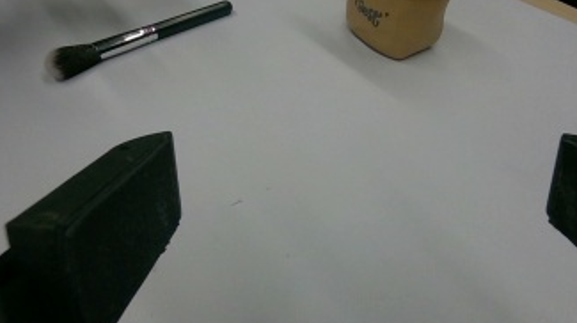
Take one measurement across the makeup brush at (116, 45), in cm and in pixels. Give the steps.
Actual size ≈ 14.9 cm
Endpoints: (47, 68), (232, 7)
Size in pixels = √((232 - 47)² + (68 - 7)²) = 195 px
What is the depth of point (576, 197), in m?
0.085
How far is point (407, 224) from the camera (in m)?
0.212
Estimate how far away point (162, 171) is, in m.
0.079
